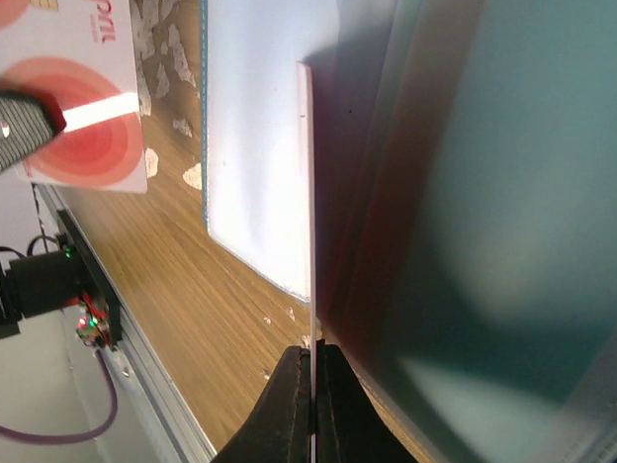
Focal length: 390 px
The z-distance from the camera to the point at x=124, y=115 is 0.150 m.
The distance between the lens and the point at x=188, y=354 is 0.237 m.
The actual distance between the point at x=134, y=306 and the point at x=599, y=335 is close to 0.315 m.
Between the point at x=599, y=335 and the point at x=112, y=97, the lens is nearest to the point at x=599, y=335.
As the crow flies, the point at x=391, y=14 to the point at x=112, y=97 is 0.111 m.
The segment joining the point at x=188, y=354 and the point at x=124, y=115 has a length of 0.149 m.
As for the point at x=134, y=306 and the point at x=391, y=14, the farther away is the point at x=134, y=306.
